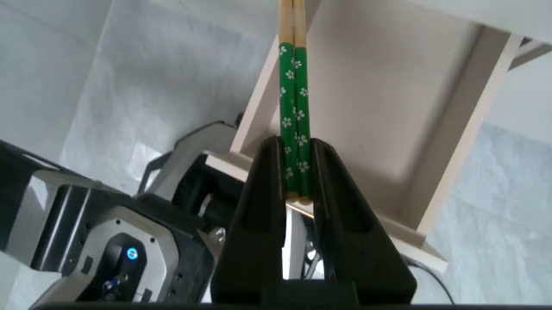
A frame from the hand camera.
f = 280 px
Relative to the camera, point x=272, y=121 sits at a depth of 25 in.
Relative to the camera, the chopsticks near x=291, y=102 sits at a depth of 6 in.
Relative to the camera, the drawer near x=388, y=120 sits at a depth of 23 in.
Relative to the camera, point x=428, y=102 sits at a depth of 22 in.
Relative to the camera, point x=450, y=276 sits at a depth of 34 in.
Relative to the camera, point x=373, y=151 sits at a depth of 23 in.
